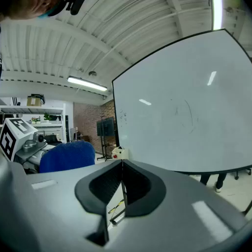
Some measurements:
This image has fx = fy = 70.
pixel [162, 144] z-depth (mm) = 437
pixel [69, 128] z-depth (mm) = 4914
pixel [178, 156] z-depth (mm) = 374
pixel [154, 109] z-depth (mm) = 459
